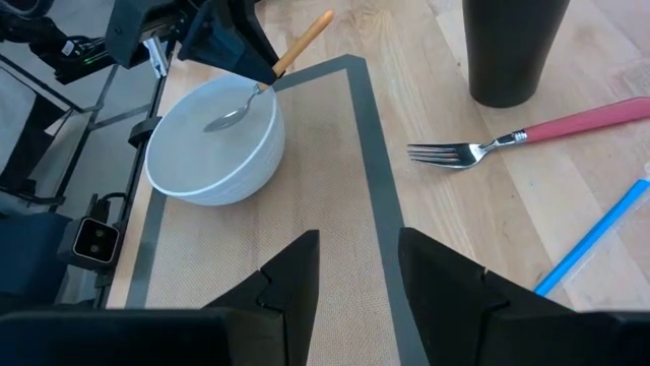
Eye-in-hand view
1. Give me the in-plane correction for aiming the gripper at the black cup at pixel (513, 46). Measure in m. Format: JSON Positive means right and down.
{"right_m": 0.131, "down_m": -0.067}
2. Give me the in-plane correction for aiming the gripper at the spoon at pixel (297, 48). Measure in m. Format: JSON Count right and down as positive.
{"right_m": -0.035, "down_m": -0.066}
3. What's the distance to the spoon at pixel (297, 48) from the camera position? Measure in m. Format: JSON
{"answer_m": 0.270}
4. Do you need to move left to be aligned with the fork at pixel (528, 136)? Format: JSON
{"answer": false}
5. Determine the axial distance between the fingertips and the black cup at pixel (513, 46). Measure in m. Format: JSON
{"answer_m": 0.174}
